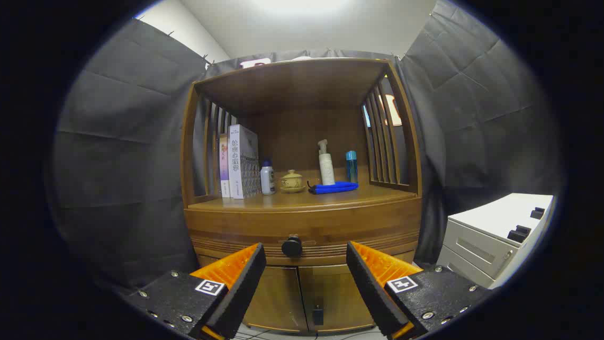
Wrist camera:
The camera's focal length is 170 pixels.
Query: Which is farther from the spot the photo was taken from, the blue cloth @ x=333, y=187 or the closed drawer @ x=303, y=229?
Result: blue cloth
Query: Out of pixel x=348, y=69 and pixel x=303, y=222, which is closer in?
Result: pixel x=303, y=222
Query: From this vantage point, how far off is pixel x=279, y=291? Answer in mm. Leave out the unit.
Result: 299
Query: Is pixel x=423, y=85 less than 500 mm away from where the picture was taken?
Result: No
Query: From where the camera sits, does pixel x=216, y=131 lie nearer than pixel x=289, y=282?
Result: No
